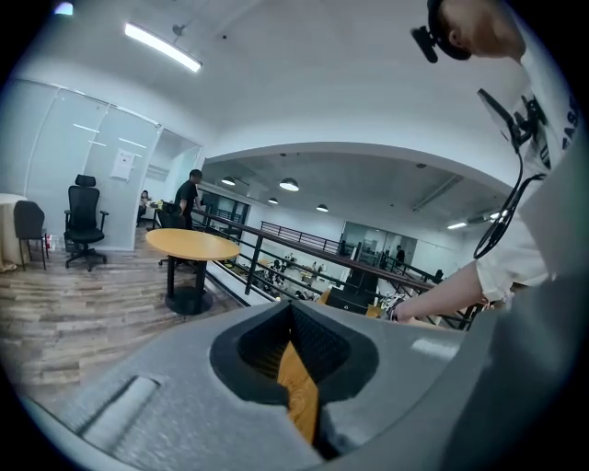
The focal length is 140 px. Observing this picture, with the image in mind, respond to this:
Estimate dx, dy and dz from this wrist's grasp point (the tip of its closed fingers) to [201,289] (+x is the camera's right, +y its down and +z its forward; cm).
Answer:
(-97.1, 54.2, 115.7)

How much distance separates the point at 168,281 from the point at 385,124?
290.4 centimetres

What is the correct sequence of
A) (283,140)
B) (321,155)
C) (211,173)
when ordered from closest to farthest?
(283,140), (321,155), (211,173)

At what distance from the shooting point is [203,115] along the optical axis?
2152 mm

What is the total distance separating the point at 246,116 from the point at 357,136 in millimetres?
2247

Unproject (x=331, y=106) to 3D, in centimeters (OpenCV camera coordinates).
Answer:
(50.7, -162.7, 137.3)

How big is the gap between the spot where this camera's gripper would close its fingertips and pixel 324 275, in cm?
136.2

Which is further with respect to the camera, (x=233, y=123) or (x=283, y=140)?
(x=233, y=123)

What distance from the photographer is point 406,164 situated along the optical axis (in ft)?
9.258

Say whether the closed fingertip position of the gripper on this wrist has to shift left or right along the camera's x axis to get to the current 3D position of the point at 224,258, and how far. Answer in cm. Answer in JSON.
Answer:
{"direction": "left", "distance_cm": 62.2}

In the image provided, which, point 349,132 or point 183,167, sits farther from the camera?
point 183,167

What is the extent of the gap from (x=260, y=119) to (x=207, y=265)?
8.918 ft

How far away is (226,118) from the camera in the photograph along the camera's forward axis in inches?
100.20

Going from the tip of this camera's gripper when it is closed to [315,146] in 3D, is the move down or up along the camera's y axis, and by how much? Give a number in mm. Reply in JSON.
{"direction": "up", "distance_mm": 1095}

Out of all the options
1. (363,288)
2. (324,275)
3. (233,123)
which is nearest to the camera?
(363,288)

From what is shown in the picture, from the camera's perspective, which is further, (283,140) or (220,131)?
(220,131)

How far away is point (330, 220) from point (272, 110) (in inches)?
224.28

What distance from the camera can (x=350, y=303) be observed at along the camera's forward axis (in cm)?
73.1

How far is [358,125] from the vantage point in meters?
1.210

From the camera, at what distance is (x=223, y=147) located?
2348 mm

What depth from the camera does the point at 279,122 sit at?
5.690ft

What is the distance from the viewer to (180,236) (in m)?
1.306

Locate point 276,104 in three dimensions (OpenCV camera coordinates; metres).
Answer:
(-0.258, -2.166, 1.830)

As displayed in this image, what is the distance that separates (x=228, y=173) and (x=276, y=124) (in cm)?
464.7

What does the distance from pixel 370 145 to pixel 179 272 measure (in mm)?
3108

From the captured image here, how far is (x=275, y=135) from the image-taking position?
1.726 m

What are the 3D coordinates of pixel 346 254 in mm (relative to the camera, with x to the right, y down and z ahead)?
(2748, 1062, 6714)
